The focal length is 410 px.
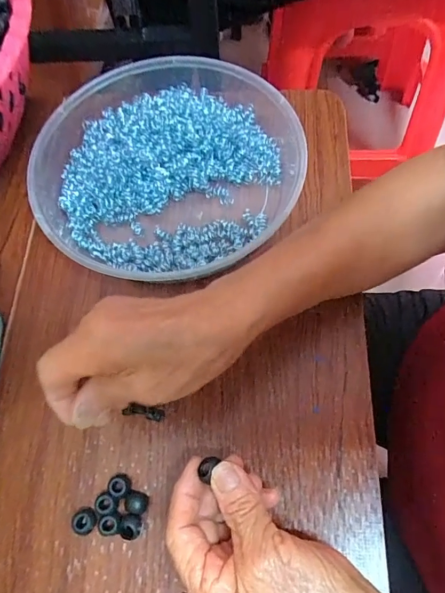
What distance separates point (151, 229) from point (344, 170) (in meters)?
0.181

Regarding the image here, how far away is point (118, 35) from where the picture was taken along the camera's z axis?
53.9cm

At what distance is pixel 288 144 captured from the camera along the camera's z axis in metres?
0.367

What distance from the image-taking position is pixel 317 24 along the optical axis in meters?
0.729

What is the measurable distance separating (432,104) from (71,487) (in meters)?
0.964

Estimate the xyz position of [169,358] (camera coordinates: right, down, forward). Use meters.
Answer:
(-0.027, 0.033, 0.208)

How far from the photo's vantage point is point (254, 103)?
1.284 ft

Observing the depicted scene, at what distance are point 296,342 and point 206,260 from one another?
96 mm

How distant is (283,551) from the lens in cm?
19.5

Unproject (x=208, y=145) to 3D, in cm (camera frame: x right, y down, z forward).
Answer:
(-1.2, -13.1, 36.6)

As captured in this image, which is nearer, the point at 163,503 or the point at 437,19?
the point at 163,503

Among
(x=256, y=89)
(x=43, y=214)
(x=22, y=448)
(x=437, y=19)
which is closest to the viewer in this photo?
(x=22, y=448)

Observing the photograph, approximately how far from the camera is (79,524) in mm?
259

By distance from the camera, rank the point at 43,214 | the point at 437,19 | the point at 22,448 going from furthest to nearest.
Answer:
the point at 437,19 → the point at 43,214 → the point at 22,448

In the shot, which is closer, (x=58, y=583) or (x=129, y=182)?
(x=58, y=583)

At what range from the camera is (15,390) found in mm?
311

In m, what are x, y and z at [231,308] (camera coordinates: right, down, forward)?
(0.005, 0.007, 0.224)

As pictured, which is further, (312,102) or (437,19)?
(437,19)

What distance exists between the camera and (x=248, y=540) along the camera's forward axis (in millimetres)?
202

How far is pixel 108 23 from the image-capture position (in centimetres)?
58.6

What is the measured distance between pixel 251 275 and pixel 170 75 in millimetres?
254

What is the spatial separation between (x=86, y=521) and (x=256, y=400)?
14.0cm

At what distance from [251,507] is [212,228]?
0.221m
